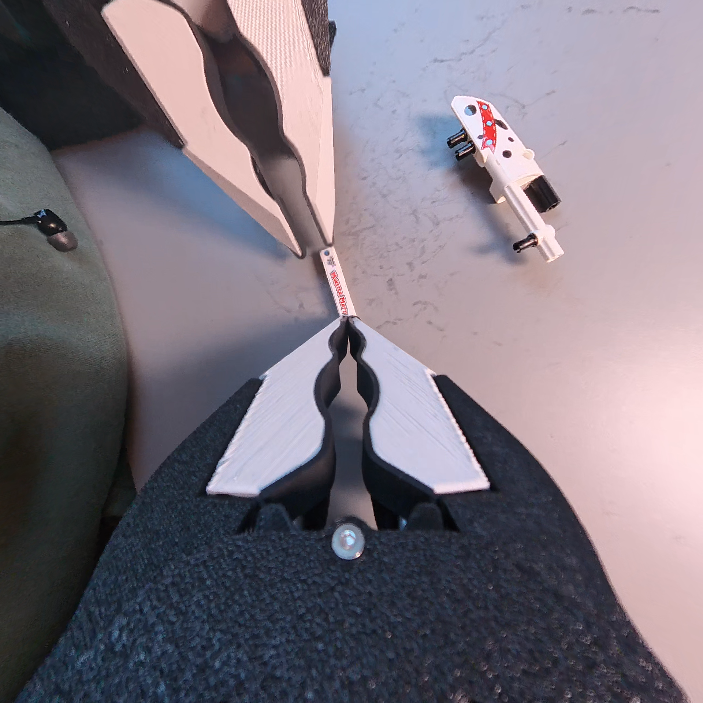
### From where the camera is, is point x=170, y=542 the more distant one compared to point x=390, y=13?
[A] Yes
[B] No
B

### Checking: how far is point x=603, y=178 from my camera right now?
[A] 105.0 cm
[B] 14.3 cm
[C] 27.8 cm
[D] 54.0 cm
B

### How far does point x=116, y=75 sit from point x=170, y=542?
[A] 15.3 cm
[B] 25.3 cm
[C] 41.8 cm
A

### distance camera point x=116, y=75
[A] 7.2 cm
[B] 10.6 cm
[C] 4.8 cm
B

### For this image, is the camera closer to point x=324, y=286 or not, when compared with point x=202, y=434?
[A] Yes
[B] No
B

